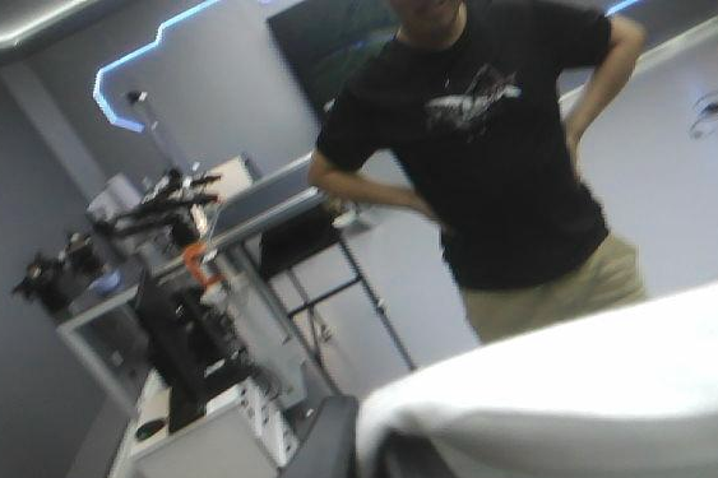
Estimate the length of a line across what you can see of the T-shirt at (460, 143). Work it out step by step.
Real span ≈ 49.1 cm
Edge pixels: (318, 141), (565, 145)
Span in the image = √((565 - 318)² + (145 - 141)²) = 247 px
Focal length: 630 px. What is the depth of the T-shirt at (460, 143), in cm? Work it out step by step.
Depth = focal length × real span / span in the image = 630 × 49.1 / 247 = 125.2 cm
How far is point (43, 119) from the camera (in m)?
5.015
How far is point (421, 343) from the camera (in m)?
3.187
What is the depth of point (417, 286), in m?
3.838
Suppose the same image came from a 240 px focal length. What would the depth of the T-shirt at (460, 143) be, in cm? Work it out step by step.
Depth = focal length × real span / span in the image = 240 × 49.1 / 247 = 47.7 cm
